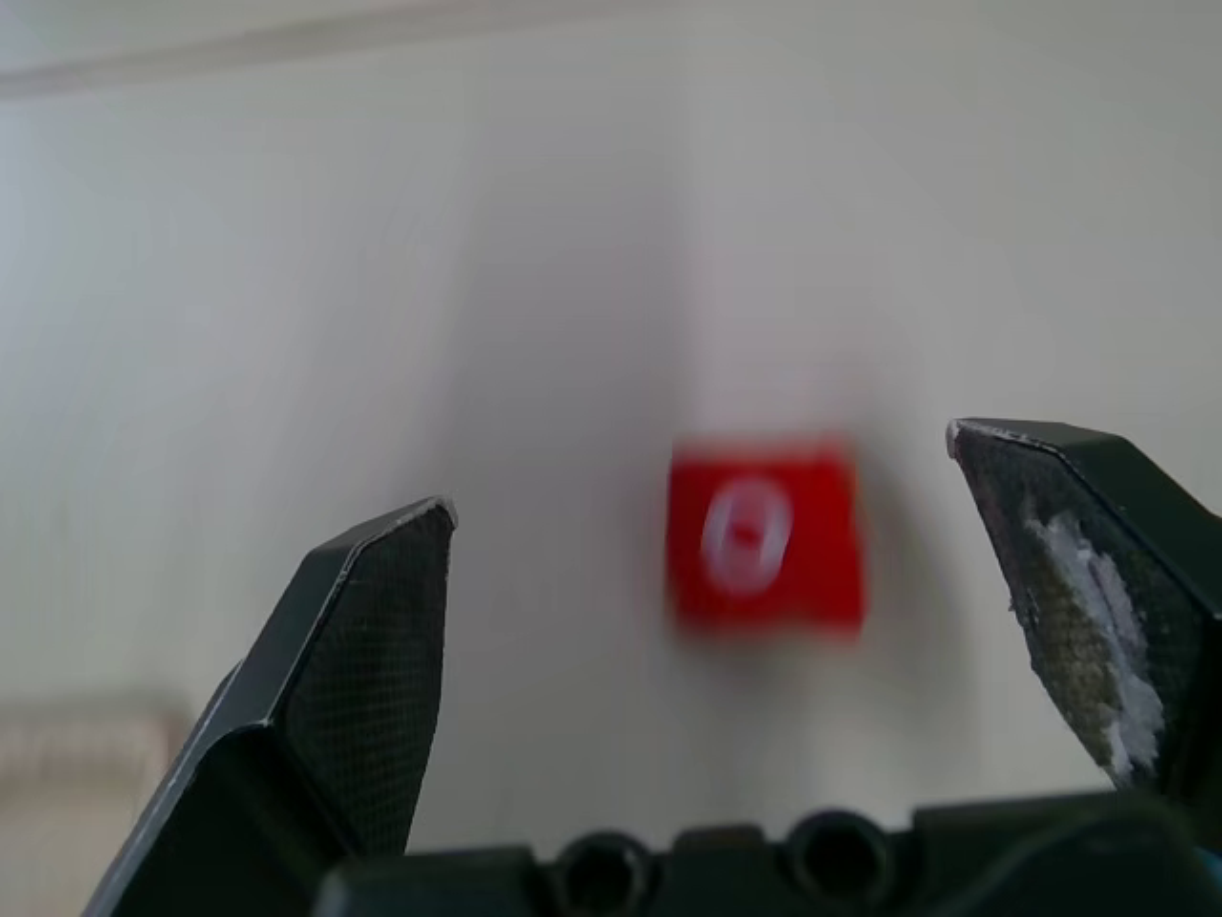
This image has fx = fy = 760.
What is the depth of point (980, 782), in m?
0.102
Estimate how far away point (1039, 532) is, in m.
0.080
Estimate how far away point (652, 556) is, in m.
0.118
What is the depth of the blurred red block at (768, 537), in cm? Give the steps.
Real span ≈ 2.8 cm
Edges: (669, 537), (858, 537)
Apparent span = 858 - 669 = 189 px
Depth = focal length × real span / apparent span = 760 × 2.8 / 189 = 11.3 cm
